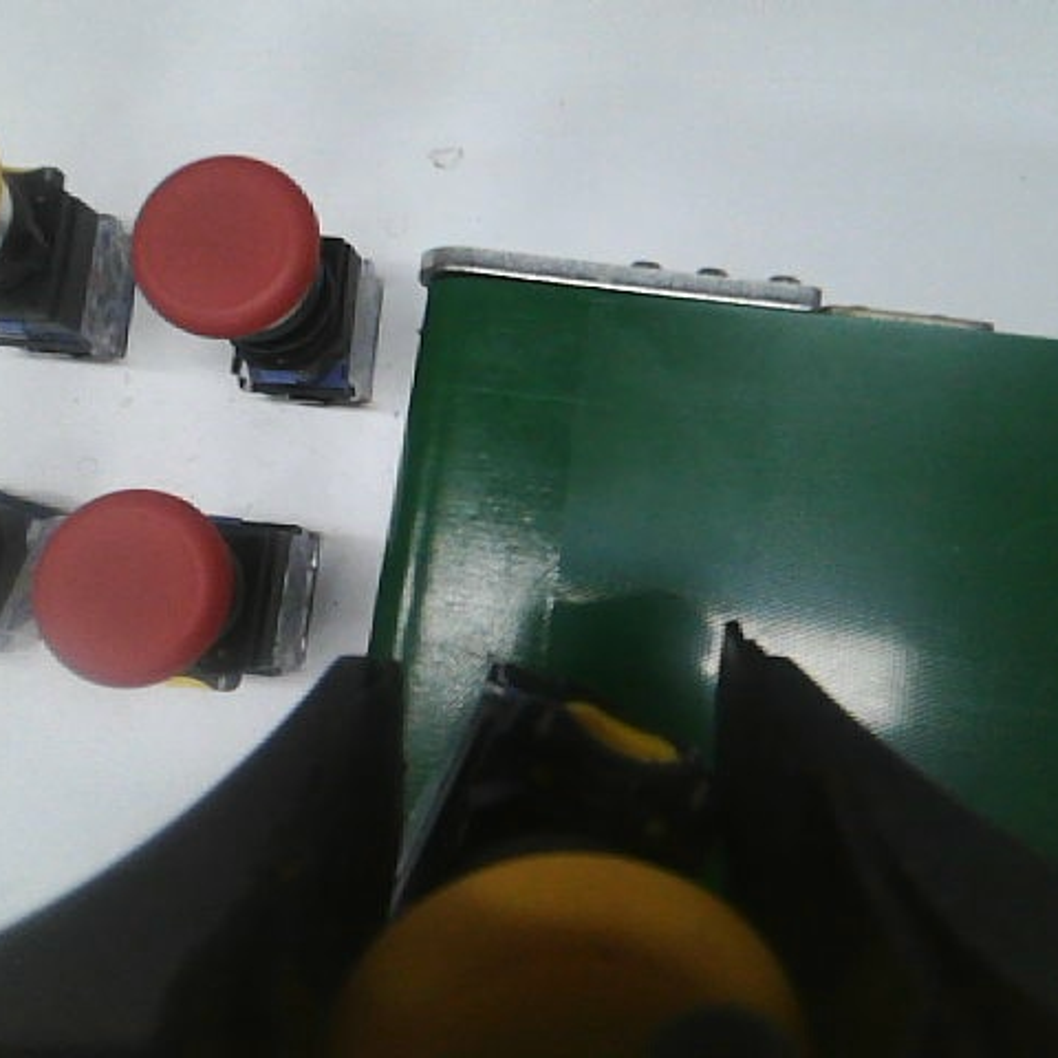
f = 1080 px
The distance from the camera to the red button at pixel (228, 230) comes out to 22 cm.
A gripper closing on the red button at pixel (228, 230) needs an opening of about 4 cm.
